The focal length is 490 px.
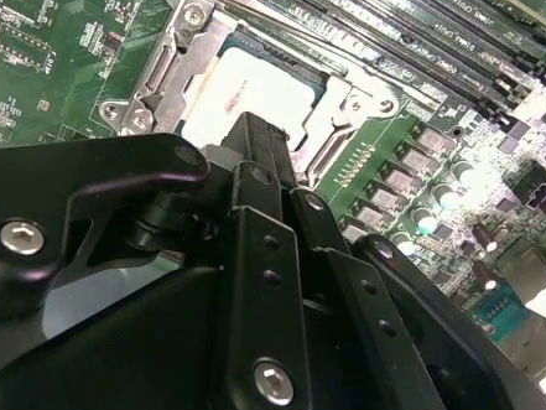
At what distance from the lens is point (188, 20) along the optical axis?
169mm

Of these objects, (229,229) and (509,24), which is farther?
(509,24)

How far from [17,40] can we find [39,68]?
0.51 inches

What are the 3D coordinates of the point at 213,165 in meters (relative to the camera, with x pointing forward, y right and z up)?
(0.121, -0.015, 0.010)

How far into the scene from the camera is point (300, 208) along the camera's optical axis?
12.1 centimetres

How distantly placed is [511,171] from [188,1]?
0.15 metres

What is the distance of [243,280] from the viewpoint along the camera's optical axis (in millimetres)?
79

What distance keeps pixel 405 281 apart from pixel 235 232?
0.04 meters

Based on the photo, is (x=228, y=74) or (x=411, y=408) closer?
(x=411, y=408)

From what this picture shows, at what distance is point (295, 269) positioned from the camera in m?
0.09

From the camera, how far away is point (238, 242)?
0.09 meters

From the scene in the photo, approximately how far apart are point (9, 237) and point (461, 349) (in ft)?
0.28

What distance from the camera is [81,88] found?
18.7 centimetres

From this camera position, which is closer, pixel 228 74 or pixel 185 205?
pixel 185 205

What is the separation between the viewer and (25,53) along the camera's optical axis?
0.586 ft

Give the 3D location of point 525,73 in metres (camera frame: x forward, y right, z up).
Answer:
(0.185, 0.092, 0.048)

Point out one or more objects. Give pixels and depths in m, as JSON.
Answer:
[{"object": "cpu", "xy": [247, 91], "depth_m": 0.184}]

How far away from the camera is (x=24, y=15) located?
6.73 inches
